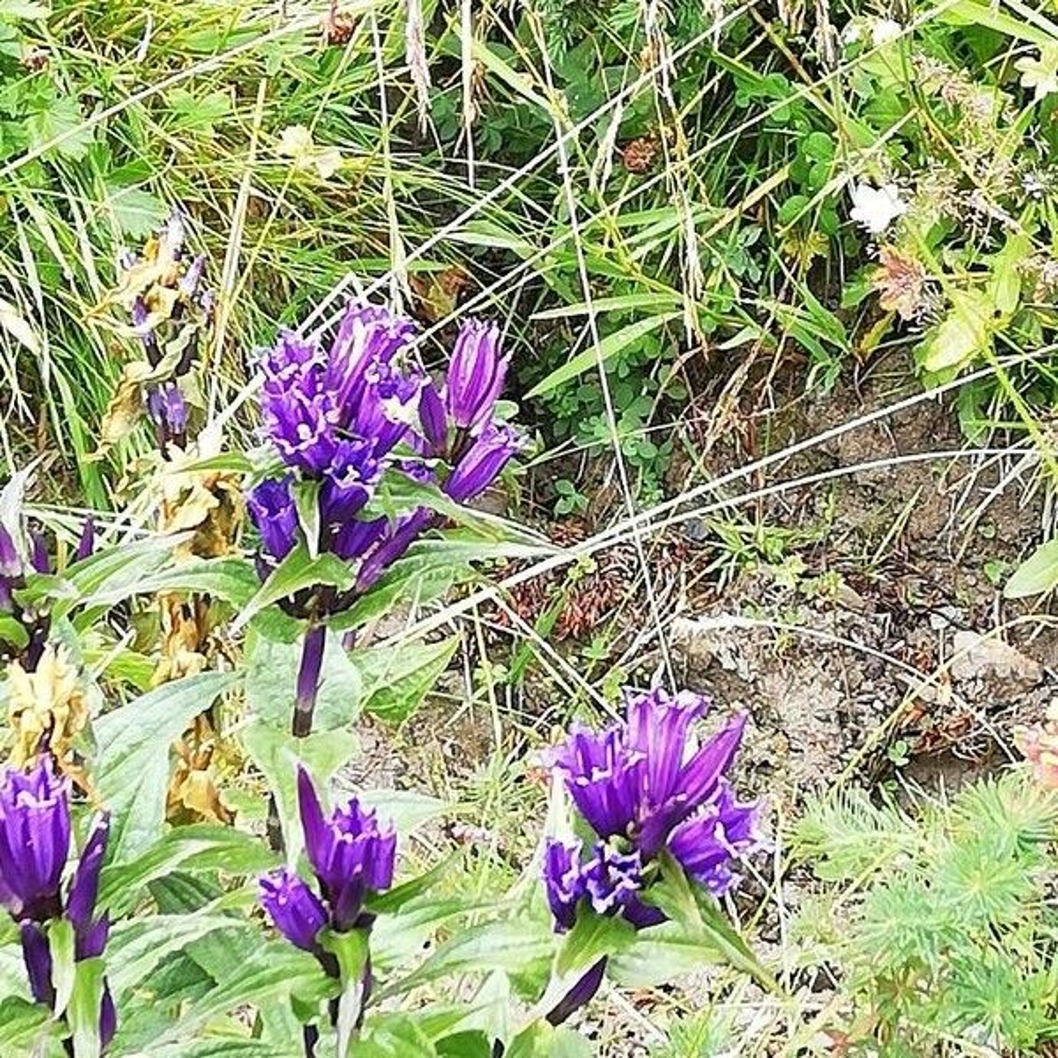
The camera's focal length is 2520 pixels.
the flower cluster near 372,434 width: 6.7 cm.
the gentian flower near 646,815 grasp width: 5.2 cm.
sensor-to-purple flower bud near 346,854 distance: 63.7 cm.
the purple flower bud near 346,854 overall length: 4.2 cm.
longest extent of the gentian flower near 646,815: 9.0 cm.
